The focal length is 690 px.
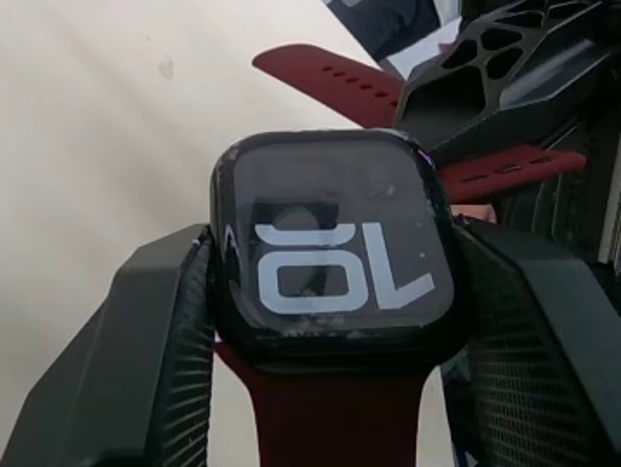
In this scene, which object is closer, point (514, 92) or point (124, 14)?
point (514, 92)

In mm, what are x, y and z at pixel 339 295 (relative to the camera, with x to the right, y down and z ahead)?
(3, 8, 87)

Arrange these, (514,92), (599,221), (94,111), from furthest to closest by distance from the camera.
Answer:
(94,111), (599,221), (514,92)

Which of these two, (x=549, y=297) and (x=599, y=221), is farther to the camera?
(x=599, y=221)

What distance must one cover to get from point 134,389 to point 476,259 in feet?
0.158

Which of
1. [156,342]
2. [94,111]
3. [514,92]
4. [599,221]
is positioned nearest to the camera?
[156,342]

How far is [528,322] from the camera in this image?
73 millimetres

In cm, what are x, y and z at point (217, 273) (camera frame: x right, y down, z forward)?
(-1.3, 0.5, 9.2)

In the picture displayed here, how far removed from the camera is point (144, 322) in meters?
0.072

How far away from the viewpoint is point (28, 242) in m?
0.177

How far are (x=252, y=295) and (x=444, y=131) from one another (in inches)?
1.83

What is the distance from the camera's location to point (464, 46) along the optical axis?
0.426ft

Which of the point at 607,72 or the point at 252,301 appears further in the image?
the point at 607,72

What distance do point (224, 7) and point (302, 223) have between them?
0.351 m

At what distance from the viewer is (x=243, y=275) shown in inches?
3.49

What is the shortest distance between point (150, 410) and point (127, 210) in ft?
0.546

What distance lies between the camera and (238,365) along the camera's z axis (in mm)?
88

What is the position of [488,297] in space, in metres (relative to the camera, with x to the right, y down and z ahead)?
(0.022, 0.008, 0.087)

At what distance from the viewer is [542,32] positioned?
0.128 m

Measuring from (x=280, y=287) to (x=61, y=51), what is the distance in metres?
0.189

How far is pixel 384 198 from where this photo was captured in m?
0.098

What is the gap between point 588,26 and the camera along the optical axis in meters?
0.136

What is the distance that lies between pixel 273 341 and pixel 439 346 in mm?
21
